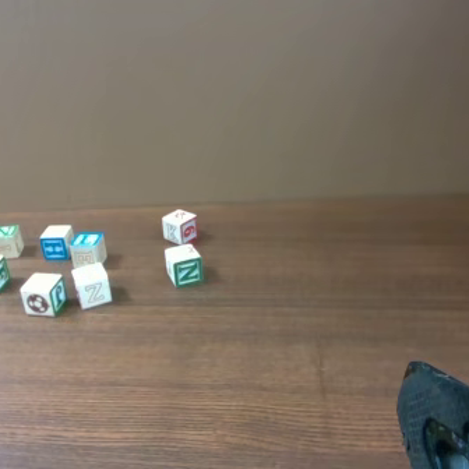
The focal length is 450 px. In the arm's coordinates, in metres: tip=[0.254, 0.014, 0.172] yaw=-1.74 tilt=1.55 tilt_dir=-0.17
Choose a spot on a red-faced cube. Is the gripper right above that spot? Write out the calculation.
Red-faced cube: pixel (180, 222)
Going straight down, the gripper lands: below the image
Error right in the image ≈ -0.015 m
Error up in the image ≈ 0.398 m
Image right, in the arm's axes = (cos(yaw), sin(yaw)) = (cos(-1.74), sin(-1.74)) = (-0.168, -0.986)
Image up, in the arm's axes = (-sin(yaw), cos(yaw)) = (0.986, -0.168)
Move = error right × image right + error up × image up = -0.015 × (-0.168, -0.986) + 0.398 × (0.986, -0.168) = (0.395, -0.052) m
Goal = tip + move = (0.254, 0.014) + (0.395, -0.052) = (0.649, -0.038) m
Length of the move = √(0.395² + (-0.052)²) = 0.398 m
Lined up (within 0.02 m)? 0.398 ≥ 0.02, so no
